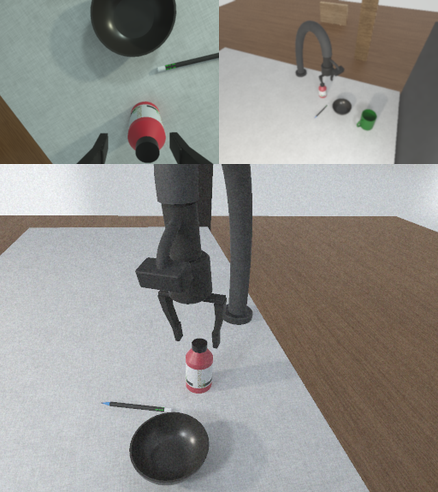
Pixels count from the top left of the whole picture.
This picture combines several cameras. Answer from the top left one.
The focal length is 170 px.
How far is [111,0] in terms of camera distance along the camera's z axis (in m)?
0.263

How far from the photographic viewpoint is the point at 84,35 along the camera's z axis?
0.296 metres

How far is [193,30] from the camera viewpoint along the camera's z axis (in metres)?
0.260

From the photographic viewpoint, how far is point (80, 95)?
0.324 meters

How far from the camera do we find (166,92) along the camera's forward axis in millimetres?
292

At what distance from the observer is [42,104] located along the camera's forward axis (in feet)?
1.125

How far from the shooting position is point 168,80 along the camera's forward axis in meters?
0.287

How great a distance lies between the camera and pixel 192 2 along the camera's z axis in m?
0.251
